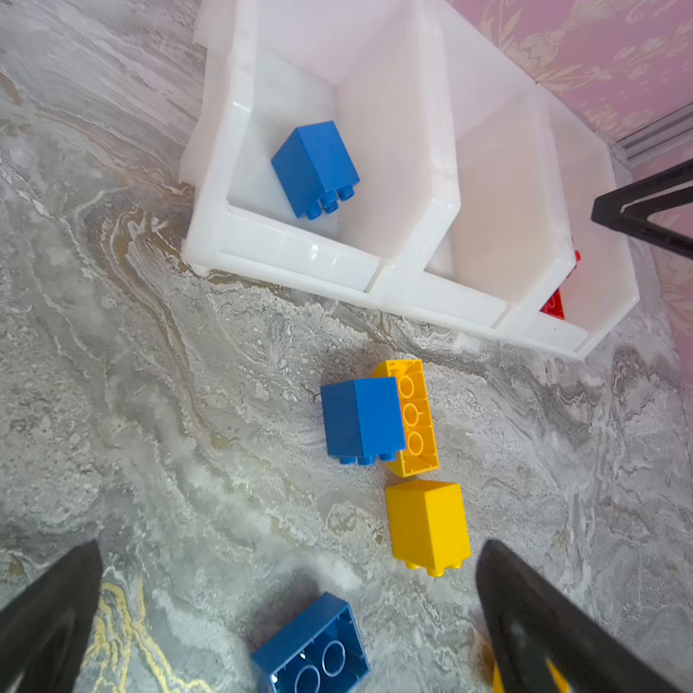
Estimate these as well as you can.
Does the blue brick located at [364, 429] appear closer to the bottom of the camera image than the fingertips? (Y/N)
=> N
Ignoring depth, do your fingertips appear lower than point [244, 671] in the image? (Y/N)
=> N
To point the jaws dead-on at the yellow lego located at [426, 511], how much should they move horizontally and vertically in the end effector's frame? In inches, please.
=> right: 3.0, down: 3.5
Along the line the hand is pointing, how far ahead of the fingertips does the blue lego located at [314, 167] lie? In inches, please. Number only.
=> 6.9
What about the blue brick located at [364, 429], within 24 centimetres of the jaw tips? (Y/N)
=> Y
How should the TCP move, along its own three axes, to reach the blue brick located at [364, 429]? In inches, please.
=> right: 1.6, down: 1.7, forward: 4.0
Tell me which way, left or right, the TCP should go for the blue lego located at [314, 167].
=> right
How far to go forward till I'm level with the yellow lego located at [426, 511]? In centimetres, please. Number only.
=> 9.1
